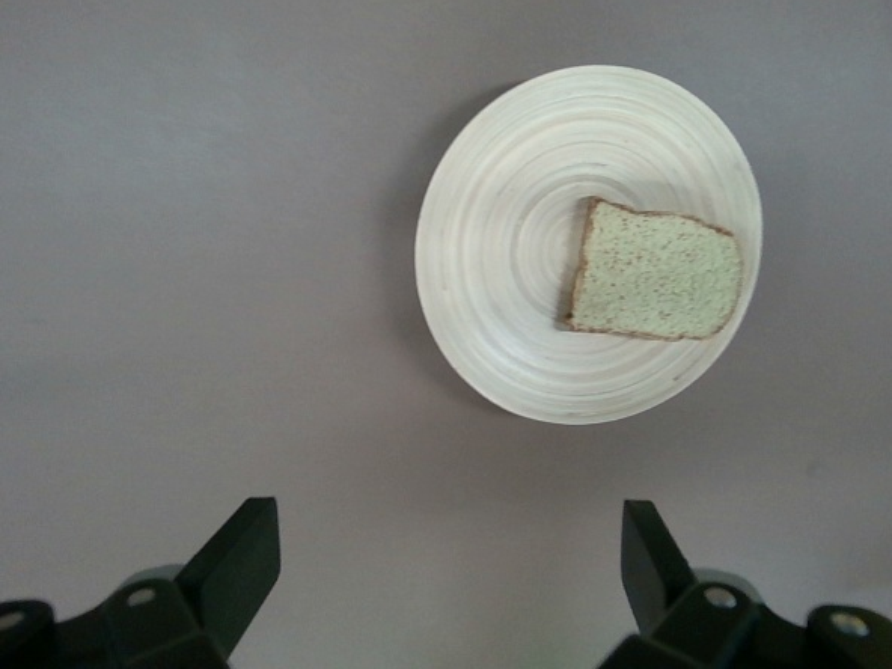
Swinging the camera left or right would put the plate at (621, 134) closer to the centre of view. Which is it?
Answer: Right
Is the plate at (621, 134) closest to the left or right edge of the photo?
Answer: Right
